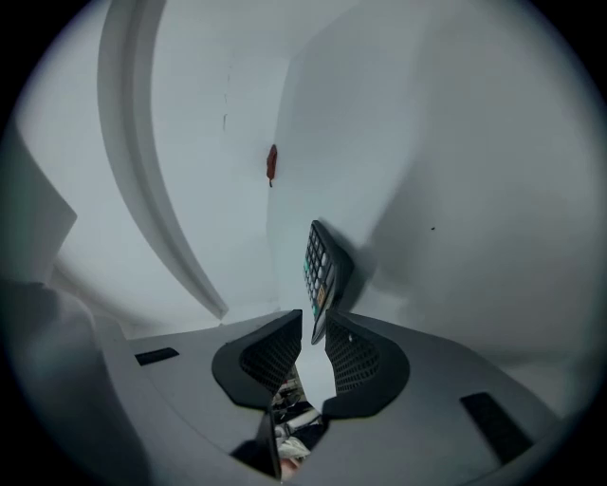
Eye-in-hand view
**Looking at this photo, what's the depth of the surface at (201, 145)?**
~45 centimeters.

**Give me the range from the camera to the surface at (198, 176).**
~53 centimeters.

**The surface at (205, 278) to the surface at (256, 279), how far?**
~48 centimeters.

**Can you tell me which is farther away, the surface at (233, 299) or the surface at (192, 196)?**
The surface at (233, 299).

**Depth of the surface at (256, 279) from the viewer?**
~137 centimeters.

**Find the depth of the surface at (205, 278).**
~110 centimeters.

